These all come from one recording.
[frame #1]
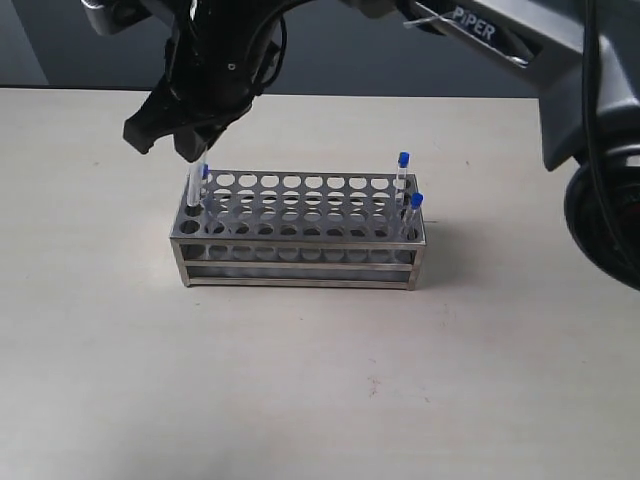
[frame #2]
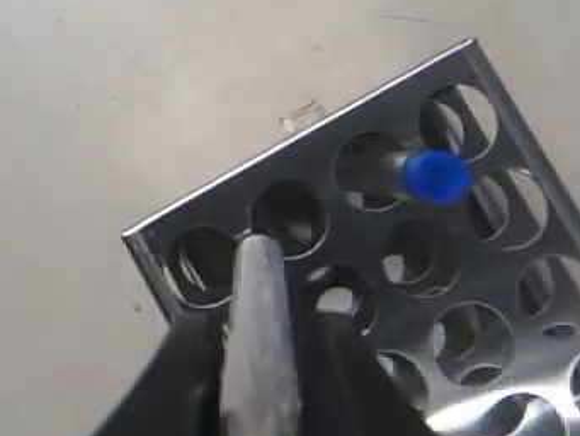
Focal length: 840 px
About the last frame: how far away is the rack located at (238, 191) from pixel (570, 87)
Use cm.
15.0 centimeters

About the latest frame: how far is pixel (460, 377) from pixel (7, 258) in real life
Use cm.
16.9 centimeters

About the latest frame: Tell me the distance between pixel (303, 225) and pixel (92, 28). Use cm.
13.4 centimeters

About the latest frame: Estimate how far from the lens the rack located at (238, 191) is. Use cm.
21.8 centimeters

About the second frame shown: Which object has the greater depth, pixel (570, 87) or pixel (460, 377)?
pixel (570, 87)

